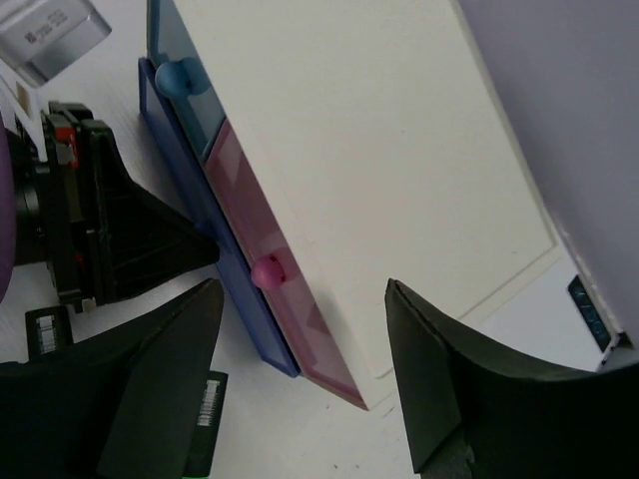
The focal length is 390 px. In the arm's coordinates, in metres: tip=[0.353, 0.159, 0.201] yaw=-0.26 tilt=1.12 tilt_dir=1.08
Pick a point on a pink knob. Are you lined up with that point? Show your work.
Pink knob: at (267, 271)
Spot straight below the gripper: (280, 292)
Offset right in the picture ≈ 0.005 m (measured parallel to the ground, though from here the point appears left of the landing spot)
Offset up in the picture ≈ 0.013 m
Picture right, in the arm's axes = (cos(yaw), sin(yaw)) = (cos(-0.26), sin(-0.26)) = (0.966, -0.257)
Picture up, in the arm's axes = (-sin(yaw), cos(yaw)) = (0.257, 0.966)
Move = offset right · picture right + offset up · picture up = 0.005 · (0.966, -0.257) + 0.013 · (0.257, 0.966) = (0.008, 0.011) m
New position = tip + move = (0.353, 0.159) + (0.008, 0.011) = (0.361, 0.170) m
Distance to move = √(0.008² + 0.011²) = 0.014 m
Lined up (within 0.02 m)? 0.014 < 0.02, so yes
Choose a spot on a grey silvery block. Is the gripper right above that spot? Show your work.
Grey silvery block: at (49, 35)
Spot straight below the gripper: (280, 292)
Offset right in the picture ≈ -0.098 m
Offset up in the picture ≈ 0.098 m
Picture right, in the arm's axes = (cos(yaw), sin(yaw)) = (cos(-0.26), sin(-0.26)) = (0.966, -0.257)
Picture up, in the arm's axes = (-sin(yaw), cos(yaw)) = (0.257, 0.966)
Move = offset right · picture right + offset up · picture up = -0.098 · (0.966, -0.257) + 0.098 · (0.257, 0.966) = (-0.069, 0.120) m
New position = tip + move = (0.353, 0.159) + (-0.069, 0.120) = (0.284, 0.279) m
Distance to move = √((-0.069)² + 0.120²) = 0.138 m
Lined up (within 0.02 m)? 0.138 ≥ 0.02, so no
